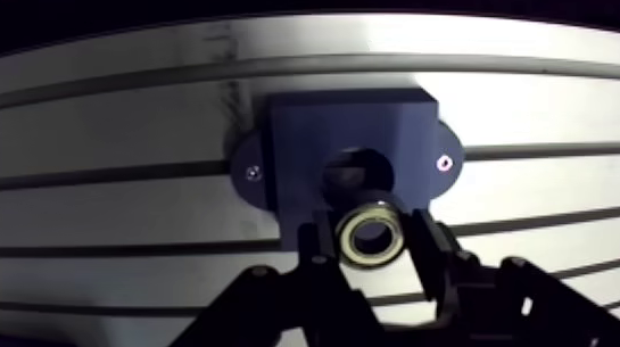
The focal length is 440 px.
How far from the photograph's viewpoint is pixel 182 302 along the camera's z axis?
0.258 m

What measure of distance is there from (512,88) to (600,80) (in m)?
0.064

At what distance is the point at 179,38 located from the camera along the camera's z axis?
18.9 cm

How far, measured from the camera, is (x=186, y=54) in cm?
19.3

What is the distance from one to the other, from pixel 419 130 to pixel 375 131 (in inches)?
0.80

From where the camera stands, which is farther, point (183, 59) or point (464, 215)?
point (464, 215)

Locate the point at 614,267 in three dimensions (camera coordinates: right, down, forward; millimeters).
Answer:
(245, 73, 281)

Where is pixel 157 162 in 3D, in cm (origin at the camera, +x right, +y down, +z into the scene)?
(-7.8, -0.6, 21.6)

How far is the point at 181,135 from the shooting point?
0.211 metres

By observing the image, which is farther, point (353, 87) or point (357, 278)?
point (357, 278)

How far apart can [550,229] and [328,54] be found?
0.605 ft

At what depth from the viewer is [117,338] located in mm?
272

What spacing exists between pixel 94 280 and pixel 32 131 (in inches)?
4.05

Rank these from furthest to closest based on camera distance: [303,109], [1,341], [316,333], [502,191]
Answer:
1. [1,341]
2. [502,191]
3. [303,109]
4. [316,333]

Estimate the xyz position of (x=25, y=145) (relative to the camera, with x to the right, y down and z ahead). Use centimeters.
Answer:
(-15.7, -1.7, 20.5)

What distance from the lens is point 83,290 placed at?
9.85 inches

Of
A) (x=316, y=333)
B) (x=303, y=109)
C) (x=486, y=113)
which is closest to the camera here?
(x=316, y=333)

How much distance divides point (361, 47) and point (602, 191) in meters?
0.192

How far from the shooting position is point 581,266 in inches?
10.86

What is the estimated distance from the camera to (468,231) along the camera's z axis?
0.832 ft

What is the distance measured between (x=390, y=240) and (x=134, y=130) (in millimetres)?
135

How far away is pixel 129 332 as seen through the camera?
0.885 feet
